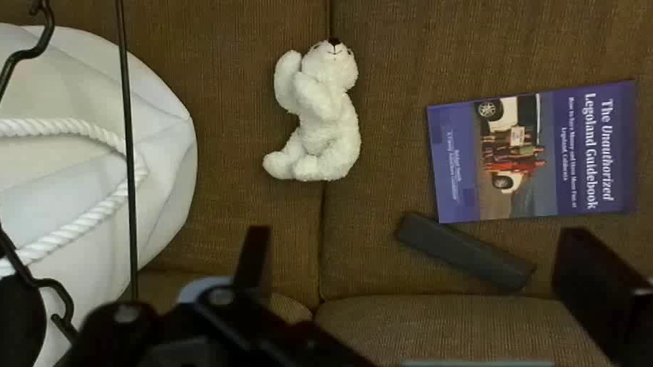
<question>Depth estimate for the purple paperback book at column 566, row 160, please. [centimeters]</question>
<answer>63.5 centimeters.</answer>
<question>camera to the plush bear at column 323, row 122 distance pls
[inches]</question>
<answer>25.1 inches.</answer>
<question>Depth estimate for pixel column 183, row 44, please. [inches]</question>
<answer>27.3 inches.</answer>
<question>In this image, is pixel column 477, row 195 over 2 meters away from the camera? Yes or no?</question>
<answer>No.</answer>
